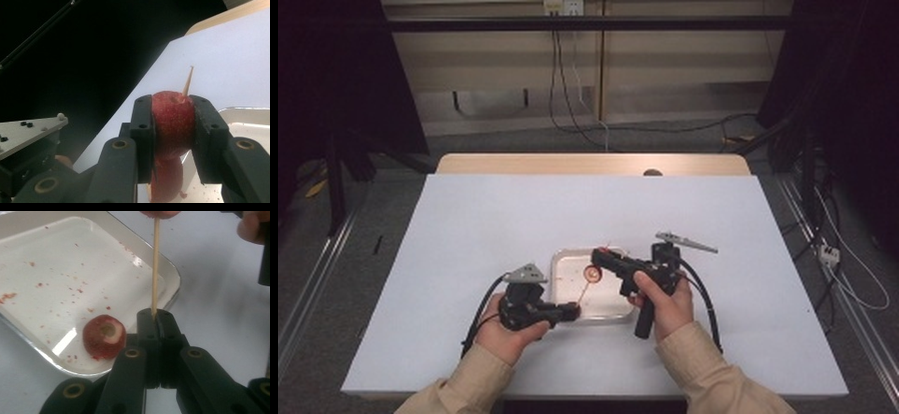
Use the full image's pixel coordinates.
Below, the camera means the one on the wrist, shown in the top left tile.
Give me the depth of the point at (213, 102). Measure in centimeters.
26.9 centimeters, roughly.
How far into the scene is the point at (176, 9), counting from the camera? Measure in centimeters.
The depth is 108.1 centimeters.
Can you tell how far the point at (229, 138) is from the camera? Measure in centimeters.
Looks like 7.1 centimeters.
